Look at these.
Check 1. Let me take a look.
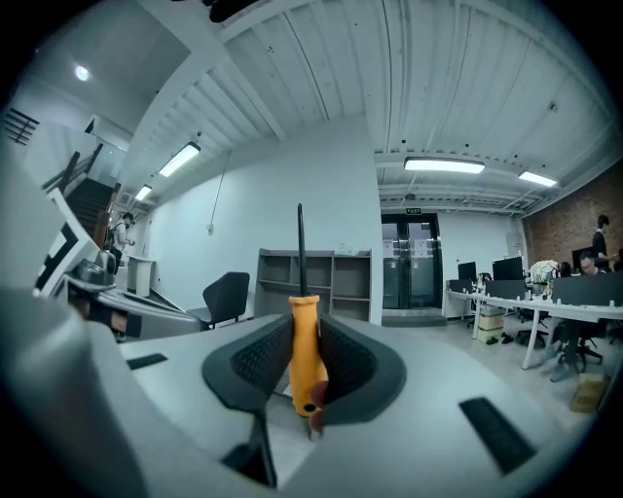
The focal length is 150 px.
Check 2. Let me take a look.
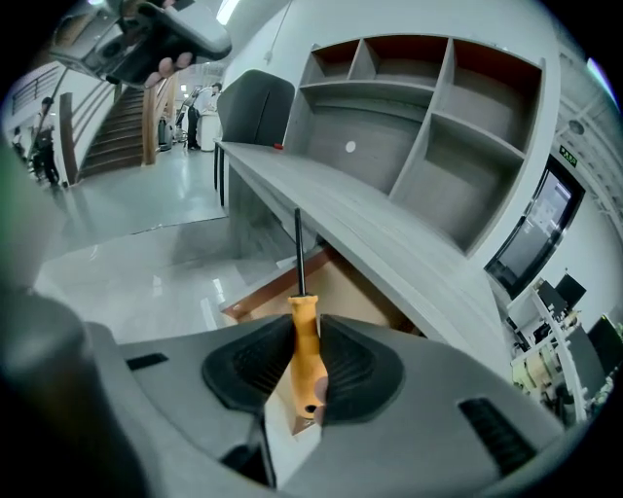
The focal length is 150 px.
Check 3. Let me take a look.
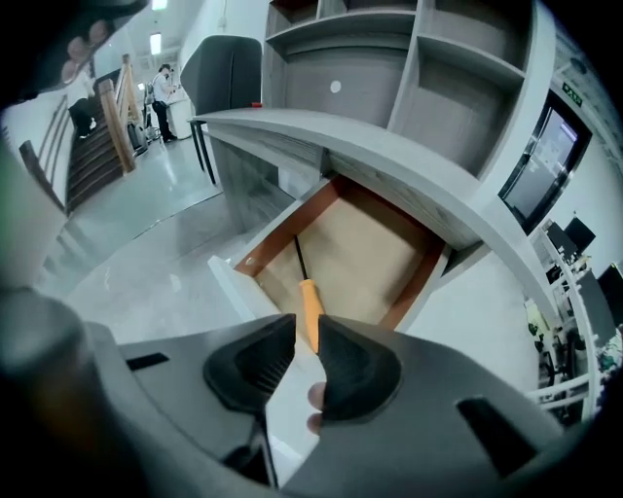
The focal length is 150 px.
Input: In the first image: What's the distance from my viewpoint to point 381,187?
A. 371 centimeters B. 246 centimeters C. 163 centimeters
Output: B
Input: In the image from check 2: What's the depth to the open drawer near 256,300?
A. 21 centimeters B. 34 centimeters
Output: A
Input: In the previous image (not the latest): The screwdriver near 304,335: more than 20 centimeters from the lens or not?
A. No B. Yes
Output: A
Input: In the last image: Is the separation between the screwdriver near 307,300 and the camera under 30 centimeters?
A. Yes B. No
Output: A
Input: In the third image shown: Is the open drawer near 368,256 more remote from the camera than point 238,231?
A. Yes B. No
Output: B
